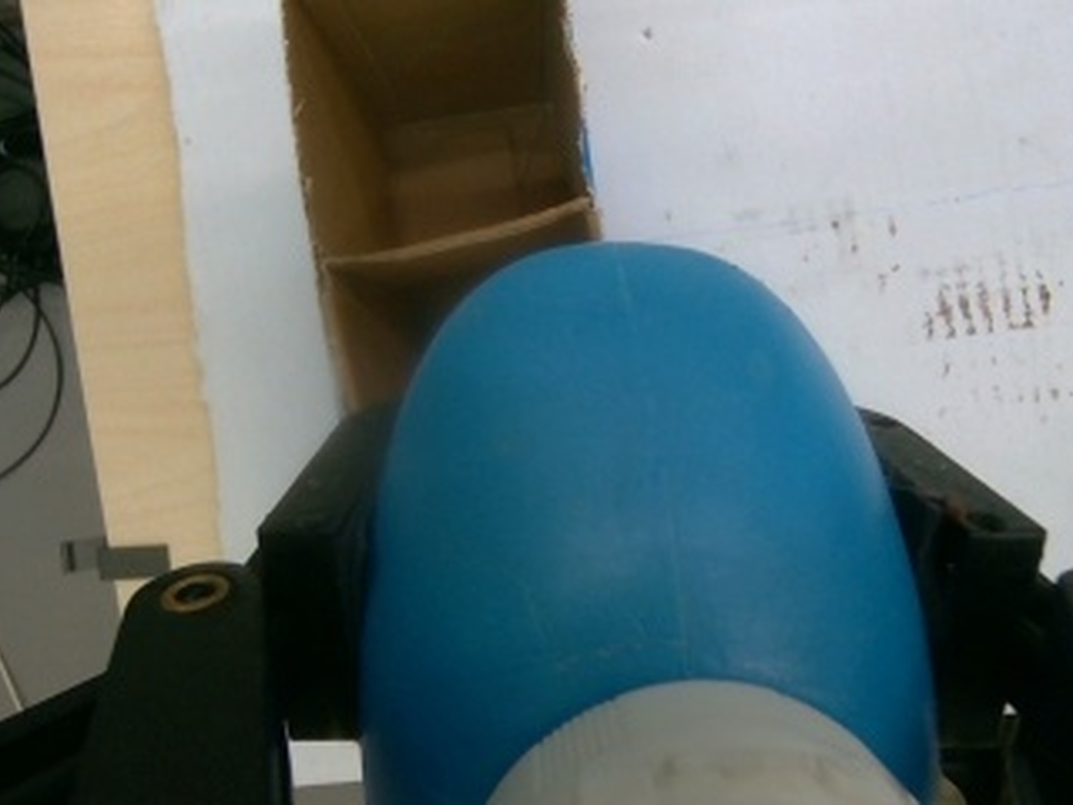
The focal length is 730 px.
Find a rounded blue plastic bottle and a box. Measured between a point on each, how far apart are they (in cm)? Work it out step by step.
Rounded blue plastic bottle: at (638, 538), depth ~ 6.7 cm
Box: at (437, 112), depth ~ 39.8 cm
Offset in the image plane ~ 18.5 cm
Depth offset = 39.8 - 6.7 = 33.1 cm
Total distance = sqrt(offset in the image plane**2 + depth offset**2) = sqrt(18.5**2 + 33.1**2) = 37.9 cm
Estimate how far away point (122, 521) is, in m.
0.450
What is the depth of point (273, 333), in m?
0.425
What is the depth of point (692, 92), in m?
0.407
